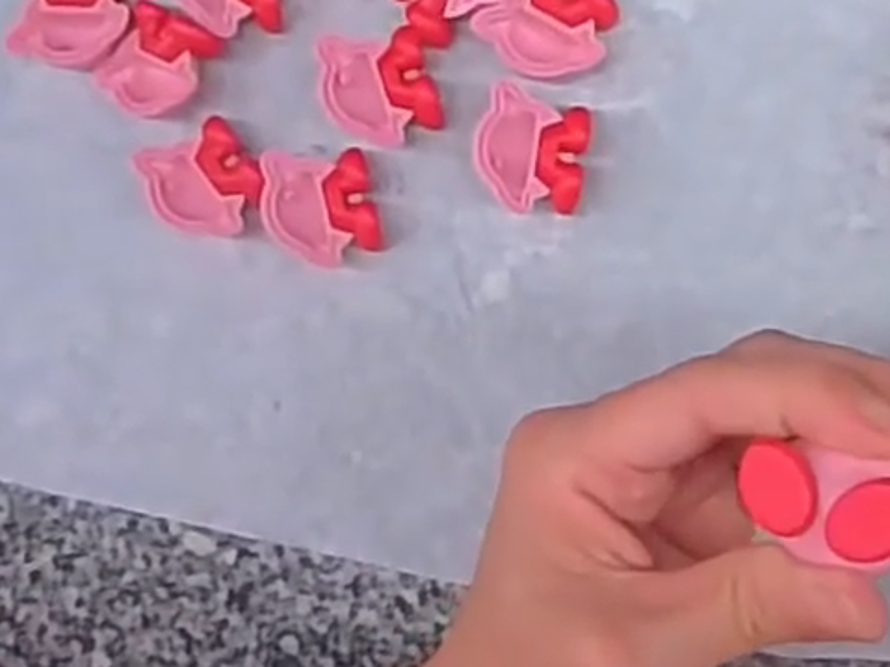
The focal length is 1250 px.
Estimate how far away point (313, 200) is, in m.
0.378
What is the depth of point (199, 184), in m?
0.381
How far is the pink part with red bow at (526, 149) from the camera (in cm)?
37.9
